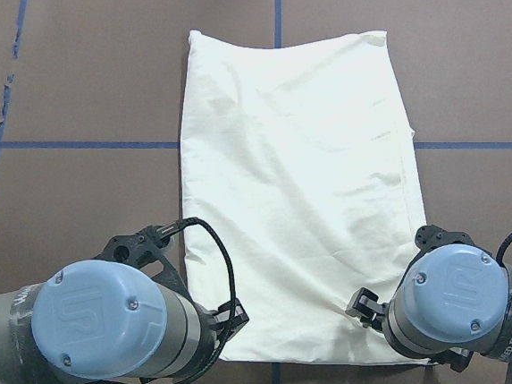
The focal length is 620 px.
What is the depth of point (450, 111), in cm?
92.7
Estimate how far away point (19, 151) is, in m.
0.89
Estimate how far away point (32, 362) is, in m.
0.42
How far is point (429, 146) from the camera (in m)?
0.90
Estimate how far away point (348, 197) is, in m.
0.86
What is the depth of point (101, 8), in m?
0.98
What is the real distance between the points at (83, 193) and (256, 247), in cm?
25.8
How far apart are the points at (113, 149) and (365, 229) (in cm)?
37.6
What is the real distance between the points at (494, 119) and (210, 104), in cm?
41.7
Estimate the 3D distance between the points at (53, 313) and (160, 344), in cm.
7.8
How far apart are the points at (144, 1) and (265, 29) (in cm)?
19.8
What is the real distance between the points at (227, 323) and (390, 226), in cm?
30.7
